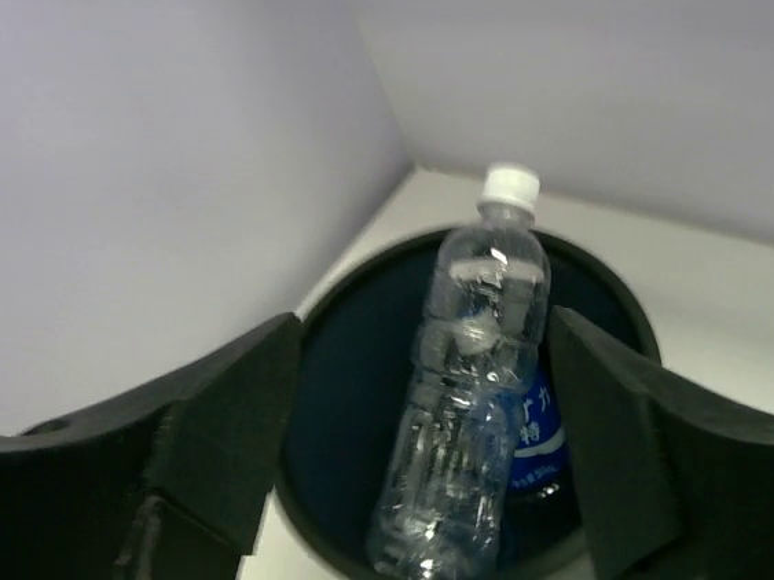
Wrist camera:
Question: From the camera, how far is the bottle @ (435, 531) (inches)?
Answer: approx. 9.3 inches

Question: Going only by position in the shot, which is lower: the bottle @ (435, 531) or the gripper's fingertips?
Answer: the bottle @ (435, 531)

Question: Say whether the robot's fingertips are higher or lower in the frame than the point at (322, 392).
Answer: higher

